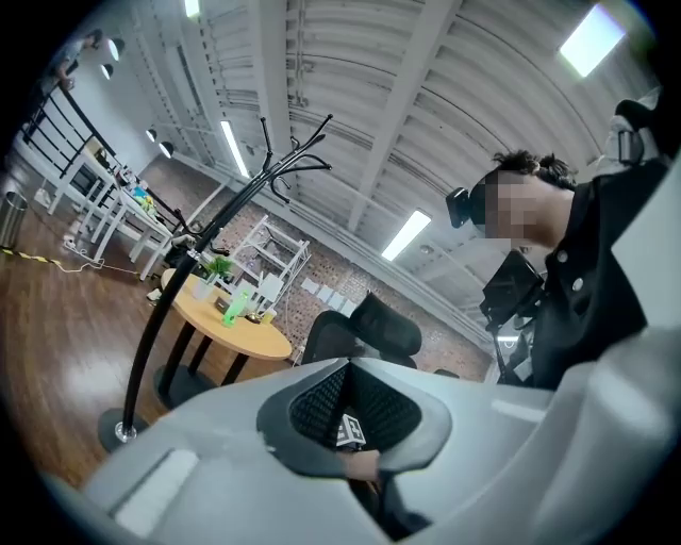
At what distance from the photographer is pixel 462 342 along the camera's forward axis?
323.0 cm

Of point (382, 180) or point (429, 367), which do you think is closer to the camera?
point (382, 180)

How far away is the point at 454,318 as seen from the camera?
3.11 metres

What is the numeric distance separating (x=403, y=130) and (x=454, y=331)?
399.3 centimetres

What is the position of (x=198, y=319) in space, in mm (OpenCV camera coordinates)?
(-642, 195, 552)

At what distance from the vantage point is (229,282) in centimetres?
281.1

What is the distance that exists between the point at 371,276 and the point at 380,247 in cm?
62.6

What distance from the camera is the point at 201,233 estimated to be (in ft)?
1.42

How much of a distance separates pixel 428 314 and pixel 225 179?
234.97 inches

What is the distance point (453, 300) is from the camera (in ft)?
10.58

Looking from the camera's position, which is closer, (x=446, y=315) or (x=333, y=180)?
(x=333, y=180)

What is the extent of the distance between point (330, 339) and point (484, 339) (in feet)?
14.08

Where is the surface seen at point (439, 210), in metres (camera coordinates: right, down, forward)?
(1.270, -0.872, 1.882)

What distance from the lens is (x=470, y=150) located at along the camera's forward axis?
1.08 m

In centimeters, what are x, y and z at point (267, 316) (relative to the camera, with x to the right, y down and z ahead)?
(-63.9, 34.3, 124.2)

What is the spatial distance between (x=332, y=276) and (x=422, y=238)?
1.79 metres

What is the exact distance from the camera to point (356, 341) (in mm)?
542

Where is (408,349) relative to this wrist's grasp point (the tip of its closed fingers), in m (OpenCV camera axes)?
(0.255, 0.255, 0.499)

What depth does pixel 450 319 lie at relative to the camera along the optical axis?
3.22 meters

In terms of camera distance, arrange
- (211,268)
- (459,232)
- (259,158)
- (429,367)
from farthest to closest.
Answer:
(429,367), (259,158), (459,232), (211,268)

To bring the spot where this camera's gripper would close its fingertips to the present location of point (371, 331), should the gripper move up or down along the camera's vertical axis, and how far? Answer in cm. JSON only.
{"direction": "down", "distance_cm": 15.2}

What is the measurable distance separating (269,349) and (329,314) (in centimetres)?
55.6

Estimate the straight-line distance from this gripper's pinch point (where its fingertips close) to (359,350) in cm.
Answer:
47.8

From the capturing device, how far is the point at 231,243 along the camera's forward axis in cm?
309.7

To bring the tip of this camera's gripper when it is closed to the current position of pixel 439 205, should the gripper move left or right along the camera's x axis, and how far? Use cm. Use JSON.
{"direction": "right", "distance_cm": 123.5}

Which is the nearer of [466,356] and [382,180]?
[382,180]

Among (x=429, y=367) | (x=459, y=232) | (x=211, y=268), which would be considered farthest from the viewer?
(x=429, y=367)
